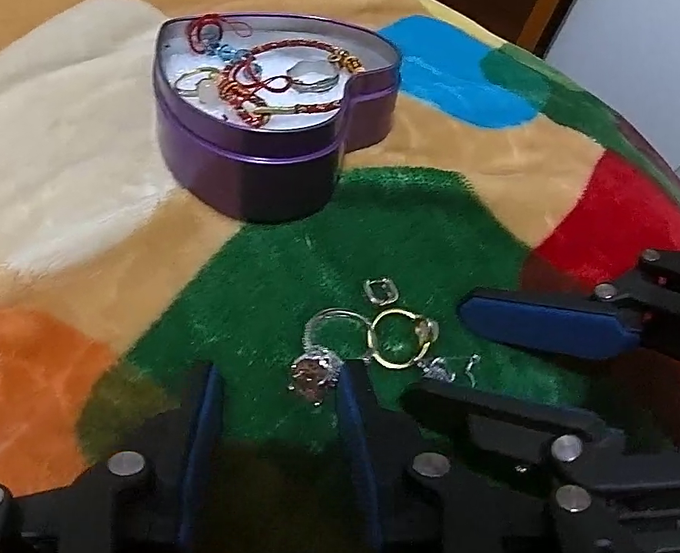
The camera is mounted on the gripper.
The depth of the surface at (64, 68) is 18.2 cm.
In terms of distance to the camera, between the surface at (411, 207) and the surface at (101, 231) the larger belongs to the surface at (411, 207).
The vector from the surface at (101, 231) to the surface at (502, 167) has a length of 15.9 cm.
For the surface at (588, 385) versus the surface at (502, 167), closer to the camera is the surface at (588, 385).
